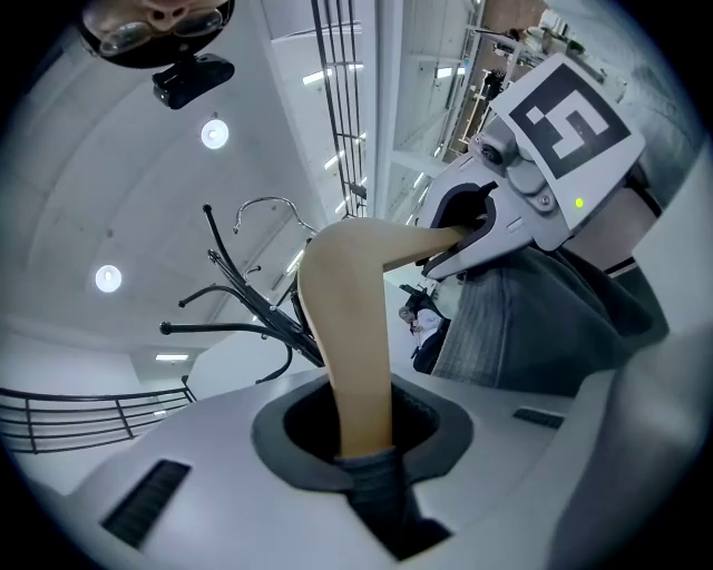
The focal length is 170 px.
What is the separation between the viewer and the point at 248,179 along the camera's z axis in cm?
346.4

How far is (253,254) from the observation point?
5.018 metres

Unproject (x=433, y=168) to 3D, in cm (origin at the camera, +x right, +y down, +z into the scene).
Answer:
(118.7, -181.1, 216.5)

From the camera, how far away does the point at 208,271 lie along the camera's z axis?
12.473ft

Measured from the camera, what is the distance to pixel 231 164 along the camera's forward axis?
111.48 inches

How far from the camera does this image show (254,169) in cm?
341.6

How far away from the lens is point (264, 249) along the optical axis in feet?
17.344

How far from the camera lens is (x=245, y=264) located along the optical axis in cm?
493.1

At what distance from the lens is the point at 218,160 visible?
2.550 metres

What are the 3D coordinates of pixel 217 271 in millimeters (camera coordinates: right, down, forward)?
(-4067, -416, 4082)

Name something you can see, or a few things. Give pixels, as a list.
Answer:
- garment (524, 322)
